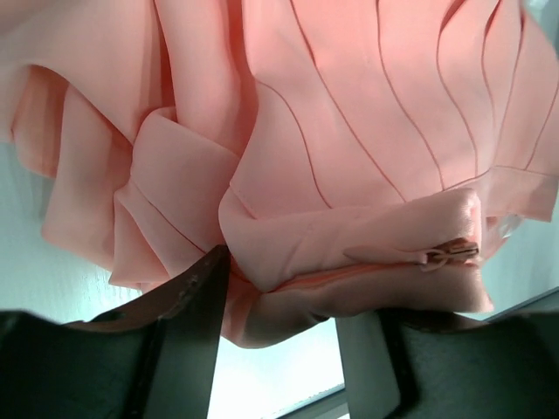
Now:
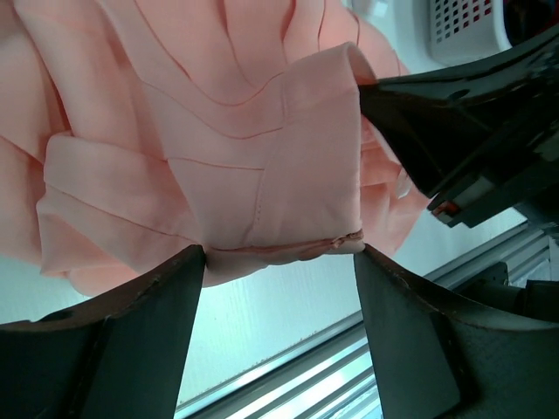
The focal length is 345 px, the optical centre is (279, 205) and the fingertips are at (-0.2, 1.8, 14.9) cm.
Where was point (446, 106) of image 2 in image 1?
out of view
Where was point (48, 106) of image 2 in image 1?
[151, 67]
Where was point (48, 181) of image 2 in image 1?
[133, 176]
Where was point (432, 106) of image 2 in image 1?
out of view
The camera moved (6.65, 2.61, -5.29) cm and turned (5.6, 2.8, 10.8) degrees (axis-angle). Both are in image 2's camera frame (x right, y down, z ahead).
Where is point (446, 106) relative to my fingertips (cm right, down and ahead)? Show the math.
Match in image 1: out of view, so can't triangulate
Depth ≈ 15.3 cm
Right of the camera = (x − centre x) × depth ÷ focal length = (446 − 279) × 15.3 ÷ 345 = 7.4 cm
Down from the camera = (y − centre y) × depth ÷ focal length = (106 − 205) × 15.3 ÷ 345 = -4.4 cm
From the fingertips = (right, down, depth) − fingertips = (7.4, -4.4, 15.3) − (-0.2, 1.8, 14.9) = (7.6, -6.2, 0.4) cm
Would closing now pinch that exact spot? no
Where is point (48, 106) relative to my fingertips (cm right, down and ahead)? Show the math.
Match in image 1: (151, 67)
Lens distortion: small
Corrected for the turn = (151, 67) rotated by (-5.6, -2.8, -10.8) degrees = (115, 129)
Parallax in x = 115 − 48 = 67 px
Pixels from centre = 115 − 279 = -164 px
Depth = (focal length × move right − pixels from centre × move ahead) ÷ parallax = (345 × 6.65 − (-164) × (-5.29)) ÷ 67 = (2294.25 − 867.56) ÷ 67 = 1426.69 ÷ 67 = 21.3 cm
Right of the camera = (x − centre x) × depth ÷ focal length = (48 − 279) × 21.3 ÷ 345 = -14.3 cm
Down from the camera = (y − centre y) × depth ÷ focal length = (106 − 205) × 21.3 ÷ 345 = -6.1 cm
From the fingertips = (right, down, depth) − fingertips = (-14.3, -6.1, 21.3) − (-0.2, 1.8, 14.9) = (-14.1, -7.9, 6.4) cm
Would closing now pinch that exact spot? no
